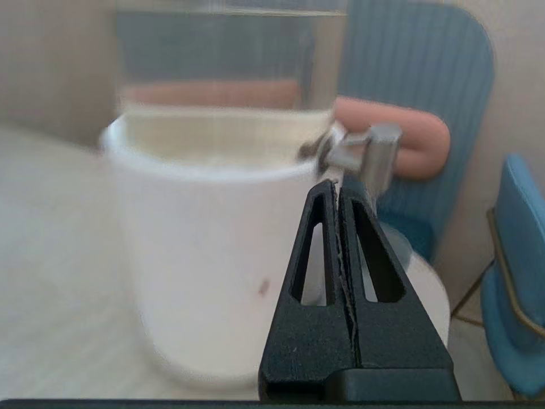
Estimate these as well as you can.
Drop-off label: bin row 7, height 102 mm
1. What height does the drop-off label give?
102 mm
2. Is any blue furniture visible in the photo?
Yes, there is.
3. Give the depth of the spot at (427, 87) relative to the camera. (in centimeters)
110.9cm or so.
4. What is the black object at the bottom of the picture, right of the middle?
The gripper's fingers
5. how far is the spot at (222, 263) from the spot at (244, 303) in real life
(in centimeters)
That's roughly 4.9cm.
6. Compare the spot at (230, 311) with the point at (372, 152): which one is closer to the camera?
That would be the point at (372, 152).
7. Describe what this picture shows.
A black gripper is in front of a blurry white container with a clear upper part, with a pink rounded object and blue seating in the background.
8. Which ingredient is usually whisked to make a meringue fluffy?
Egg whites
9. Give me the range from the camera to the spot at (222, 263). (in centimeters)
The depth is 32.2cm.
